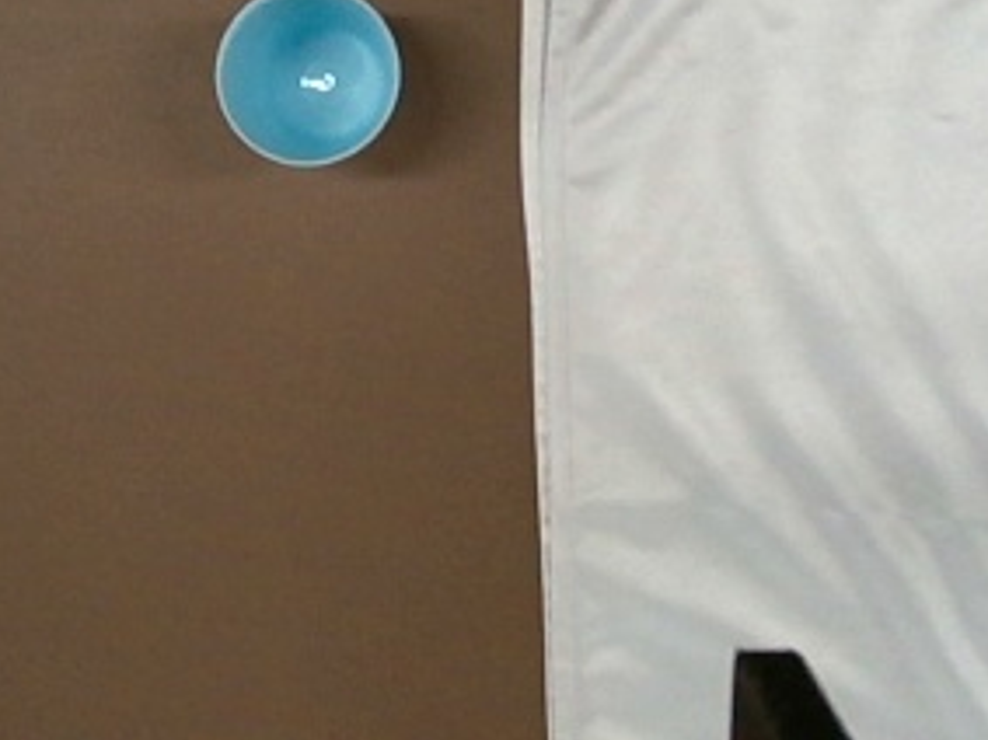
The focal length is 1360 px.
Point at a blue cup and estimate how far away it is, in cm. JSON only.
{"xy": [308, 54], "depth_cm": 60.7}
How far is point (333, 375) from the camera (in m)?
0.649
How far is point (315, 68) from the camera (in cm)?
61.2
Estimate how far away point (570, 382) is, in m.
0.644
